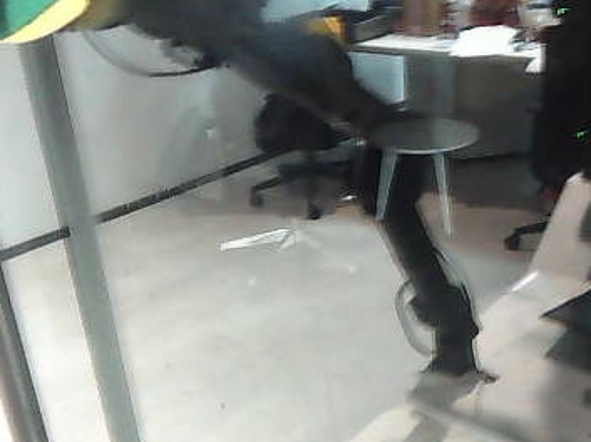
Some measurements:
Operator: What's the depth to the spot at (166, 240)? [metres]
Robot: 3.846 metres.
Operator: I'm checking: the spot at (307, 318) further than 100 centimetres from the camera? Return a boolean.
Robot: True
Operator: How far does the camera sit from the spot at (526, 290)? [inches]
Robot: 54.1 inches.
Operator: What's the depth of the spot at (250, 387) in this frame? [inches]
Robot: 102.9 inches.
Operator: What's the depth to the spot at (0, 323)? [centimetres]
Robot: 69.9 centimetres.
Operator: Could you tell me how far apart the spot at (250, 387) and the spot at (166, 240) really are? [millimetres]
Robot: 1407 millimetres.
